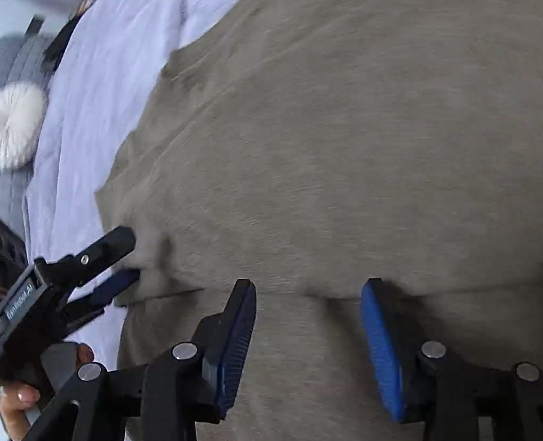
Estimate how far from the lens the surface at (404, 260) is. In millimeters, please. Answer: 108 millimeters
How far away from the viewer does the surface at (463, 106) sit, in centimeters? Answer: 9.4 centimeters
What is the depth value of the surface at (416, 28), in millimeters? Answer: 103 millimeters
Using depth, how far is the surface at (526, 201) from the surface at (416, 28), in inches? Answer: 3.0 inches
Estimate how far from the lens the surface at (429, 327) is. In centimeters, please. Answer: 9.9 centimeters
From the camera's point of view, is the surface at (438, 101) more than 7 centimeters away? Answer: yes
